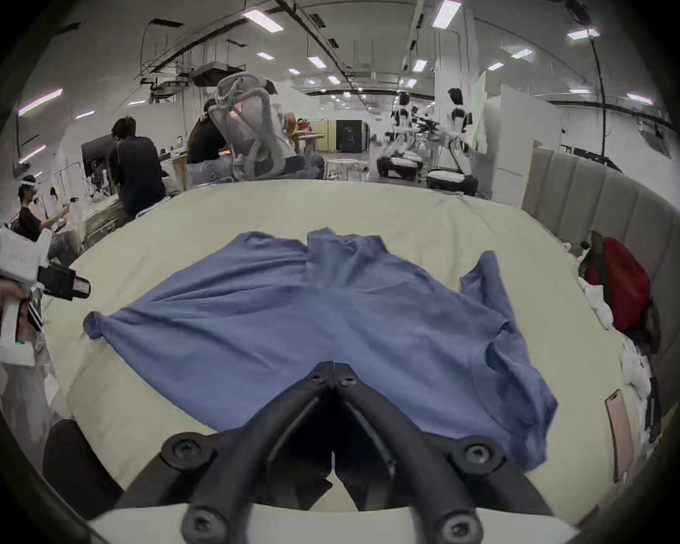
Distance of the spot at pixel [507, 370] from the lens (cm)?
Looks like 17.0 centimeters.
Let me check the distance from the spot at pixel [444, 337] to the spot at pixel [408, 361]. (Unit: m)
0.056 meters
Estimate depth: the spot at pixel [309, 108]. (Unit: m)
It's about 5.551 meters away.
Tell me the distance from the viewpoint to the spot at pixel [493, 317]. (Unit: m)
I'd estimate 0.232 meters.
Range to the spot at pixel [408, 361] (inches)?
Its depth is about 8.1 inches.
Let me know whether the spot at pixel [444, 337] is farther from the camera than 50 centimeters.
no
